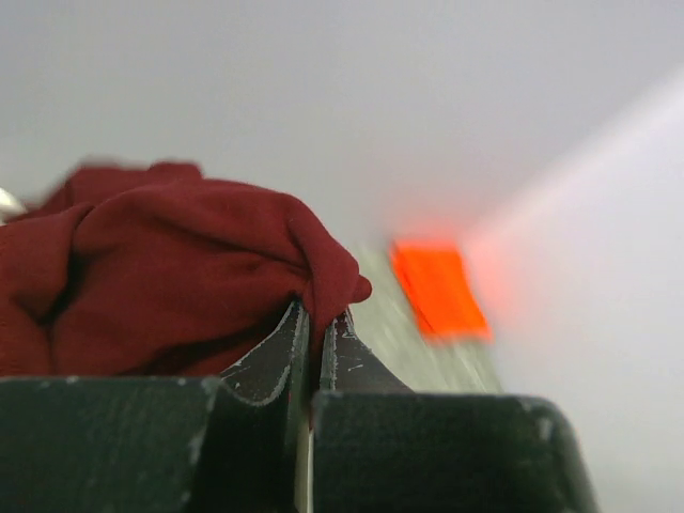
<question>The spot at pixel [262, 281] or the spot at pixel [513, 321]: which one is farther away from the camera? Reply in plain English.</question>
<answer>Ranking the spot at pixel [262, 281] and the spot at pixel [513, 321] by depth, the farther comes out as the spot at pixel [513, 321].</answer>
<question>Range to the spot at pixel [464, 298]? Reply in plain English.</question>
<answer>From the viewpoint of this photo, the spot at pixel [464, 298] is 93.0 centimetres away.</answer>
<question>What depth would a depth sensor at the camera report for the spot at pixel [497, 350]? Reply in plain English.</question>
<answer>The depth of the spot at pixel [497, 350] is 91.1 centimetres.</answer>
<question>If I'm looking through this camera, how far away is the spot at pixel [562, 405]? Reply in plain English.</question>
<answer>The camera sees the spot at pixel [562, 405] at a depth of 79.0 centimetres.</answer>
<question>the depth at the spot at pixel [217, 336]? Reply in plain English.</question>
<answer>The distance between the camera and the spot at pixel [217, 336] comes out to 14.4 centimetres.</answer>
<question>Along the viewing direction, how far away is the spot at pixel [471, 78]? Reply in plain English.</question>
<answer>From the viewpoint of this photo, the spot at pixel [471, 78] is 52.1 centimetres away.</answer>
